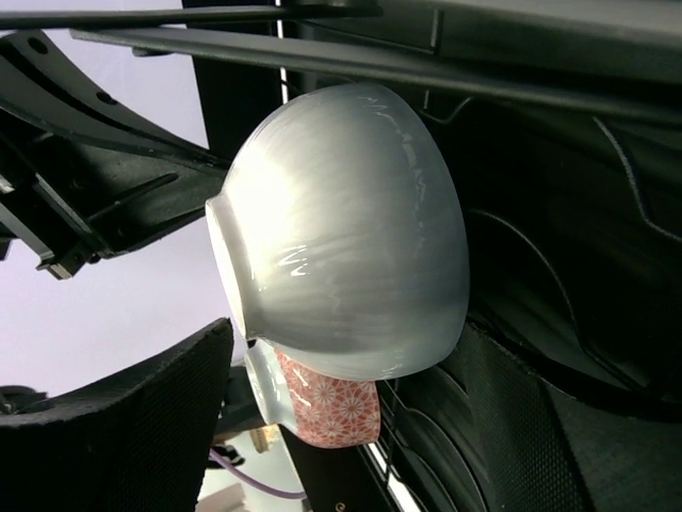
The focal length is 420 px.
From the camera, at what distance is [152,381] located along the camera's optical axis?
89mm

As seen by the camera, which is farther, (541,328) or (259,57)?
(541,328)

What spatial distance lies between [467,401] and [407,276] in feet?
0.418

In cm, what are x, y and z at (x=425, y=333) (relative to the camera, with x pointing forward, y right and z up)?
(12.5, 2.3, -2.1)

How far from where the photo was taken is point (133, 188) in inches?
7.61

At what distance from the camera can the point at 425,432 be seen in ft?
0.862

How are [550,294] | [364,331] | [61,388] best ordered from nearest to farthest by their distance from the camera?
1. [364,331]
2. [550,294]
3. [61,388]

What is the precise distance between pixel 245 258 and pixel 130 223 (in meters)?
0.111

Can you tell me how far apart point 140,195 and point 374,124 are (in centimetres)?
12.9

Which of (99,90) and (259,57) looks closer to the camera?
(259,57)

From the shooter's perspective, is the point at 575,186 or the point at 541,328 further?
the point at 541,328

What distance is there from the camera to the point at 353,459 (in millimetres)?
285

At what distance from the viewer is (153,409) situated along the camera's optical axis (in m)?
0.088

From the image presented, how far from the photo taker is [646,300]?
4.53 inches

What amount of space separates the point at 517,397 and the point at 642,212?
59 mm

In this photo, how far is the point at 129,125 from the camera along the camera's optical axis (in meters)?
0.191

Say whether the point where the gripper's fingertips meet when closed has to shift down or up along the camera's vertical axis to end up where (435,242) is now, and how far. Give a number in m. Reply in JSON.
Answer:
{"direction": "up", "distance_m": 0.023}

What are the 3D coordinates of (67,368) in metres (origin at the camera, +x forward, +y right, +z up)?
(0.751, -0.511, -0.192)

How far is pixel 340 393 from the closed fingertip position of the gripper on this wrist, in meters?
0.095

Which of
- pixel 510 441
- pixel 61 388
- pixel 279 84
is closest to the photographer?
pixel 510 441

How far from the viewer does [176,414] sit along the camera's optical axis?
0.099m

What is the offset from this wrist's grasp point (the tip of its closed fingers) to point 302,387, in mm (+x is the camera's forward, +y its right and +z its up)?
(82, -25, -51)

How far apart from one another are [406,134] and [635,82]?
0.058 metres

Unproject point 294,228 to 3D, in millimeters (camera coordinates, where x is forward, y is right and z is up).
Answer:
(118, -15, 9)

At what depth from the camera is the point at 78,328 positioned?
0.724 m

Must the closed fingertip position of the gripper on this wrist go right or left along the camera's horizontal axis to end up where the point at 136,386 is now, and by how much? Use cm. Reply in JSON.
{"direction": "left", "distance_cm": 4.2}

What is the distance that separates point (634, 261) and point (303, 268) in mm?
92
